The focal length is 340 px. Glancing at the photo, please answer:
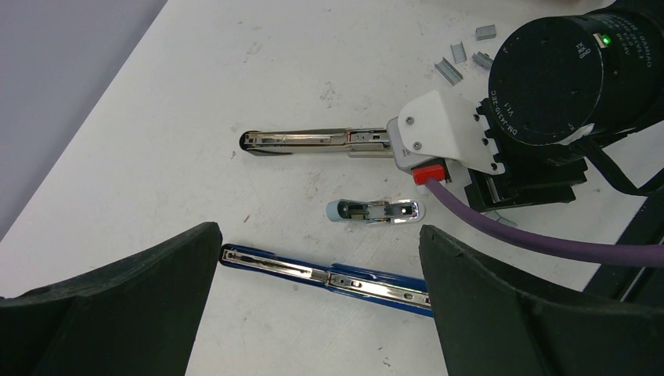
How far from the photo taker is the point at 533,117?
6.32 inches

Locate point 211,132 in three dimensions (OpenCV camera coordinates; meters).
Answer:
(-0.170, -0.085, 0.484)

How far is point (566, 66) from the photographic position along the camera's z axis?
14.5cm

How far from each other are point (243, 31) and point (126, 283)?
502mm

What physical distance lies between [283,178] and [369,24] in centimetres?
23.2

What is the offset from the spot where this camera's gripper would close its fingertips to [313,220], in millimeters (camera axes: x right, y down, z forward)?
(-15, 18, 267)

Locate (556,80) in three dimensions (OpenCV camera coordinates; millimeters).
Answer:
(101, -50, 149)

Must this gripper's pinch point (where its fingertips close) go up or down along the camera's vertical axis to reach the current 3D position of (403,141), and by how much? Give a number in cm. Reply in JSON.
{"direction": "up", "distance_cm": 5.2}

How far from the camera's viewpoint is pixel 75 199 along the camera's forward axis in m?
0.533

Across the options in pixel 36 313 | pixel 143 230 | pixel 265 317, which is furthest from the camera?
pixel 143 230

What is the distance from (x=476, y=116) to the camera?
9.33 inches

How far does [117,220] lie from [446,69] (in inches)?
19.89

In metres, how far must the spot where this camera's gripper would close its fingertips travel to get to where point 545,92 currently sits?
0.121

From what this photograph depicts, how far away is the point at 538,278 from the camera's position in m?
0.087

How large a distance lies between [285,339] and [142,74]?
467 millimetres

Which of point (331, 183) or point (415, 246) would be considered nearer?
point (415, 246)

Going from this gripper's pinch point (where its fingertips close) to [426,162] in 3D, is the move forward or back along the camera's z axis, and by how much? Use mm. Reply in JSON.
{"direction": "forward", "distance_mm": 82}

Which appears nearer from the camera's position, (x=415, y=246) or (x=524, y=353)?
(x=524, y=353)

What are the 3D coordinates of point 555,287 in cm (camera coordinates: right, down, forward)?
(5.4, 2.3, 8.1)

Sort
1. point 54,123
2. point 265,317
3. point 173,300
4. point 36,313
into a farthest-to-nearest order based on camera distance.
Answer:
1. point 54,123
2. point 265,317
3. point 173,300
4. point 36,313

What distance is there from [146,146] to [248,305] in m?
0.292

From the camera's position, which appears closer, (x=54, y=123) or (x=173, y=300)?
(x=173, y=300)

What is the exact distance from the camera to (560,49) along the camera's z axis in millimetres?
145

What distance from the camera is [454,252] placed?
0.353ft

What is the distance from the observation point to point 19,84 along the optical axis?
1.543 ft

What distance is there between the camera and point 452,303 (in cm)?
10.8

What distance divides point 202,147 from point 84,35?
251mm
